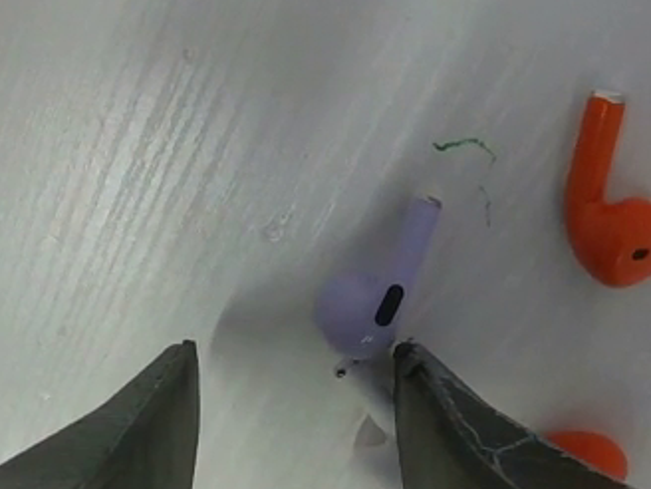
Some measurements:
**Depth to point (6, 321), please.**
164 mm.

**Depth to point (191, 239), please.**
152 mm.

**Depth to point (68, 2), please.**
143 mm.

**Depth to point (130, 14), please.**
142 mm.

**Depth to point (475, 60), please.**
133 mm.

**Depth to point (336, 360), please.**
153 mm.

